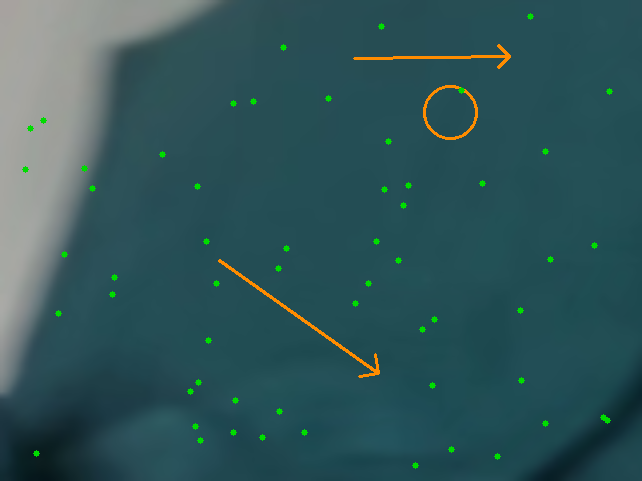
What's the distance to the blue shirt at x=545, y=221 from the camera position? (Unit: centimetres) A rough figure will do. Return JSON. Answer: {"value_cm": 40}
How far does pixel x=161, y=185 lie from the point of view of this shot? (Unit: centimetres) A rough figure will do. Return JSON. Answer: {"value_cm": 60}
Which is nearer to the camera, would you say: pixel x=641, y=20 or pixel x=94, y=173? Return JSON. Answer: {"value": "pixel x=641, y=20"}
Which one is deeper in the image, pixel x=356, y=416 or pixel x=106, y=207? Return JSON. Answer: {"value": "pixel x=106, y=207"}
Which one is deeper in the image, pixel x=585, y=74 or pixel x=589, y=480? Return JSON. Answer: {"value": "pixel x=585, y=74"}
